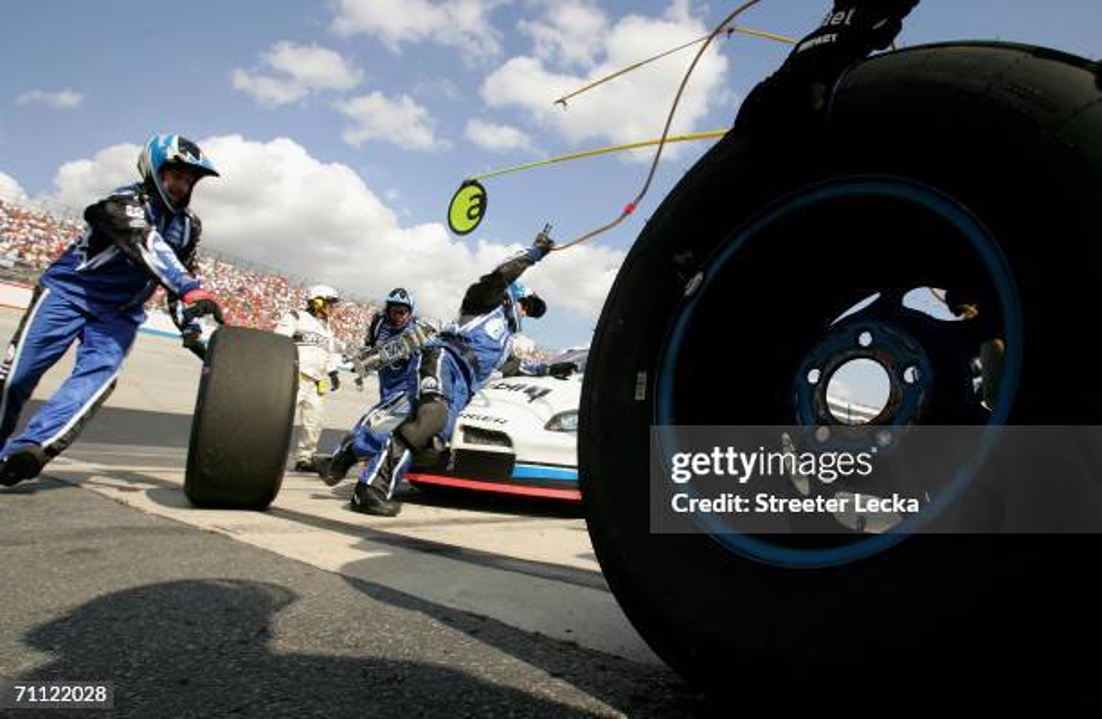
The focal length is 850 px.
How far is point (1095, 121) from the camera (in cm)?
142.4
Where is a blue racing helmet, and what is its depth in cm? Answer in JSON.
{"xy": [171, 155], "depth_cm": 363.7}
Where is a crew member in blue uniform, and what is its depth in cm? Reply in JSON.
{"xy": [452, 372], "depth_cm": 446.3}
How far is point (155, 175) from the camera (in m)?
3.660
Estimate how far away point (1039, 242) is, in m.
1.432
